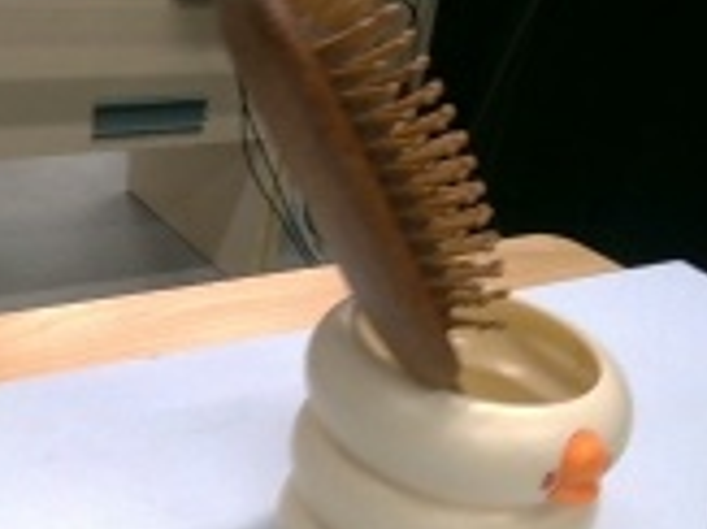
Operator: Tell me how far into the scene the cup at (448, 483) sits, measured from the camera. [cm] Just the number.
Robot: 27.9
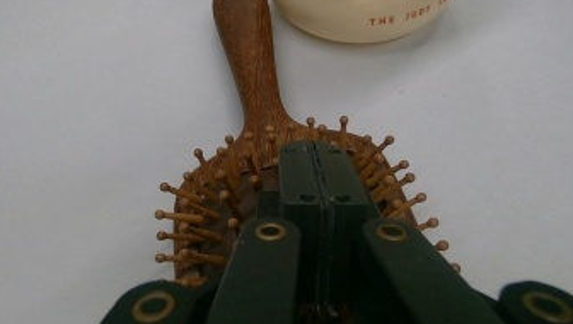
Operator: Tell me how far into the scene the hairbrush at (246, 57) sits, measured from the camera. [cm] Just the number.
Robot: 17.2
